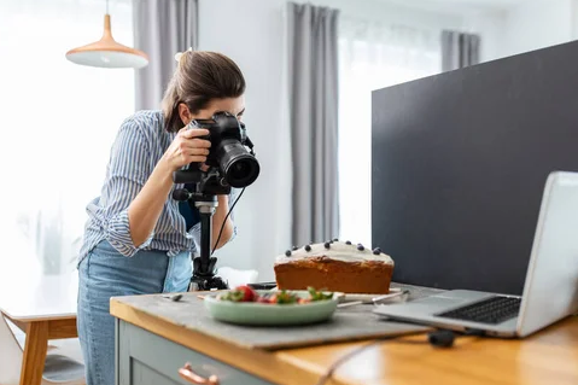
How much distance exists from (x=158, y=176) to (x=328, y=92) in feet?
9.42

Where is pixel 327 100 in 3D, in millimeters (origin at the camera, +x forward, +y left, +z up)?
(3978, -241, 574)

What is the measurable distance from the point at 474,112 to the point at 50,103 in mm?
2531

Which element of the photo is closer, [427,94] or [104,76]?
[427,94]

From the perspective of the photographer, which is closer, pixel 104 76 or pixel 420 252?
pixel 420 252

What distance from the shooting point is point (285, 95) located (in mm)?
3909

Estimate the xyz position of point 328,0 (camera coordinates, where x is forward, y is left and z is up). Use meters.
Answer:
(4.18, -0.26, 1.26)

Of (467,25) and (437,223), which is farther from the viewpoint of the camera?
(467,25)

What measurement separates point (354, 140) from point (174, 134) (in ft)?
9.18

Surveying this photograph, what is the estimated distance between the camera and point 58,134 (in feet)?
10.5

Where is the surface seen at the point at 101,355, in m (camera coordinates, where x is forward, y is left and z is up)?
(1.41, 0.42, -0.37)

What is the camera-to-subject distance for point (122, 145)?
1.41 m

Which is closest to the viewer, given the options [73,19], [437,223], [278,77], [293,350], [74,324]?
[293,350]

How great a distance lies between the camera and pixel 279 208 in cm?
387

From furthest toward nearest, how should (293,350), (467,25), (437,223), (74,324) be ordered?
(467,25)
(74,324)
(437,223)
(293,350)

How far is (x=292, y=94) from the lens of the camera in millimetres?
3893

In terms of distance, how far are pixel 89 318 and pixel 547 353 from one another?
105 cm

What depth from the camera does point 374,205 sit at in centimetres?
146

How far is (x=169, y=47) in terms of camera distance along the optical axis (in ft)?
11.3

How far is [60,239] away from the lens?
3188mm

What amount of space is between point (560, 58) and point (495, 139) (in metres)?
0.18

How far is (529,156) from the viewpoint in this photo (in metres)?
1.13

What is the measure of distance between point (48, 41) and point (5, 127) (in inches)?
19.2
